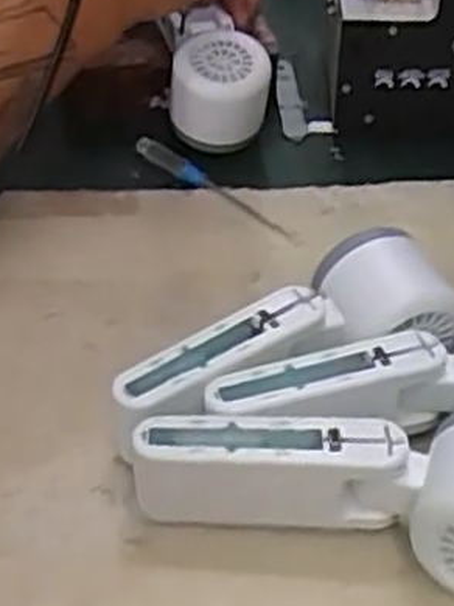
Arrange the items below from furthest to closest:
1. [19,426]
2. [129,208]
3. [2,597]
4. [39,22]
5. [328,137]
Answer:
1. [328,137]
2. [129,208]
3. [39,22]
4. [19,426]
5. [2,597]

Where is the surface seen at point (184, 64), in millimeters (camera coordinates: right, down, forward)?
(-25, -139, 580)

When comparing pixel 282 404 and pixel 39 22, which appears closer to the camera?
pixel 282 404

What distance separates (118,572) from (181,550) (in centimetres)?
2.6

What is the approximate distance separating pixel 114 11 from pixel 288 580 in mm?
284

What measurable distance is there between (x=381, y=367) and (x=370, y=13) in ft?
0.87

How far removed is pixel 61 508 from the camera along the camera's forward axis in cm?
41.3

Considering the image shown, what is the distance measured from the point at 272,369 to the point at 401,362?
0.05m

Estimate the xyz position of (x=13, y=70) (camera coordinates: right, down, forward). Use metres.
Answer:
(-0.105, -0.114, 0.490)

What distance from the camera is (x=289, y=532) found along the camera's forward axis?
40.5 centimetres

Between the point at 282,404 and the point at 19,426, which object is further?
the point at 19,426

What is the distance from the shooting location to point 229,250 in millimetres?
539

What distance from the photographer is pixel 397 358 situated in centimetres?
42.6

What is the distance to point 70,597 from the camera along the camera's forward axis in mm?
381

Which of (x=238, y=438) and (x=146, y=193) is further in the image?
(x=146, y=193)

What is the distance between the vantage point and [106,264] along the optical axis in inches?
20.93

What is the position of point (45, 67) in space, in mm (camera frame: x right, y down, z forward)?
(-89, -116, 493)

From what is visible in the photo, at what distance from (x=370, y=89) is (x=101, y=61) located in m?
0.17

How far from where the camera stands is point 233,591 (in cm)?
38.8

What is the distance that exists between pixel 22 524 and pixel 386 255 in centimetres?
19.6

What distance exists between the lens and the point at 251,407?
0.40m

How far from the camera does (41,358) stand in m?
0.48

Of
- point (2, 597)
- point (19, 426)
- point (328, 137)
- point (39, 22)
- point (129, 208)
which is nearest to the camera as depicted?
point (2, 597)
